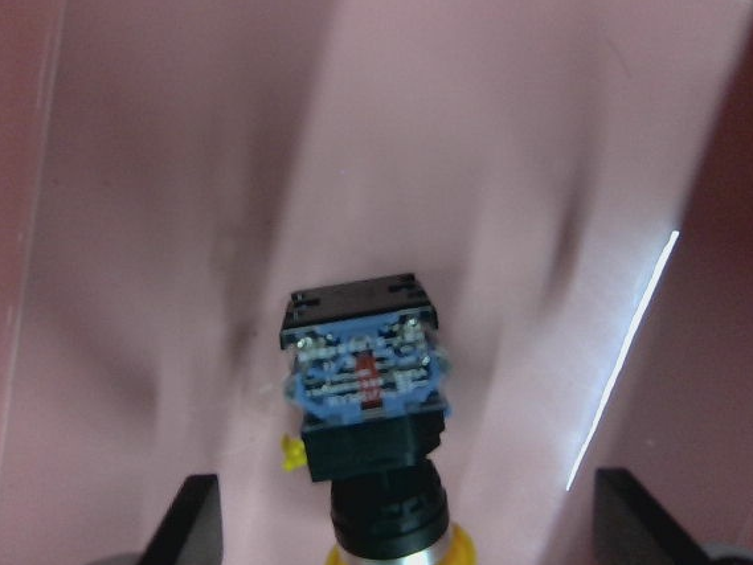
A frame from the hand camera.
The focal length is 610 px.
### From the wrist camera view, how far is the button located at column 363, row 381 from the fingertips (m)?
0.045

